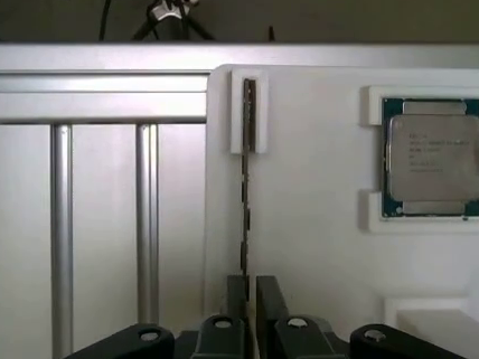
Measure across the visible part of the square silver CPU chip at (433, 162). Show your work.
Physical size: about 5.0 cm
Edge pixels: (433, 101), (433, 215)
Size in the image = 215 - 101 = 114 px
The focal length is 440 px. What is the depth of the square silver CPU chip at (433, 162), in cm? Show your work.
Depth = focal length * physical size / size in the image = 440 * 5.0 / 114 = 19.3 cm
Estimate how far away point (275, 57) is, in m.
0.205
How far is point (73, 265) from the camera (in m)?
0.202
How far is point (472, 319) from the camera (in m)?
0.188
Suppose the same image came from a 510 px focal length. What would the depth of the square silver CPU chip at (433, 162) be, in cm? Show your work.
Depth = focal length * physical size / size in the image = 510 * 5.0 / 114 = 22.4 cm
